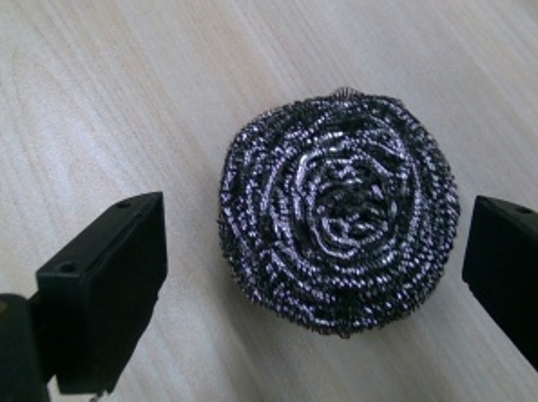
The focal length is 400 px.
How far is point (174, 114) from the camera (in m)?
0.13
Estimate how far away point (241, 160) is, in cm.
9.0
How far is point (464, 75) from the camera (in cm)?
12.8
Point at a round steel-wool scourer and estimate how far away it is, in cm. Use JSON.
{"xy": [339, 200], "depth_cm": 8.5}
